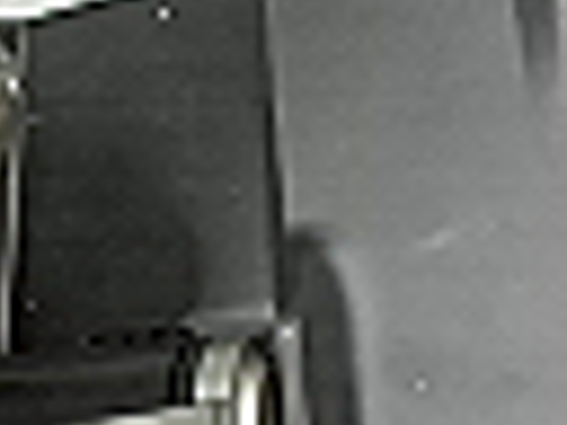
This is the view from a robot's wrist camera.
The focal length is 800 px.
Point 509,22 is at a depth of 44.6 cm.
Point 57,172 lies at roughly 52.2 cm from the camera.
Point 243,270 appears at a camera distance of 45.9 cm.
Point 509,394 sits 40.6 cm from the camera.
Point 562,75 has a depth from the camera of 43.6 cm.
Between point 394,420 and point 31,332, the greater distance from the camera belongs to point 31,332.
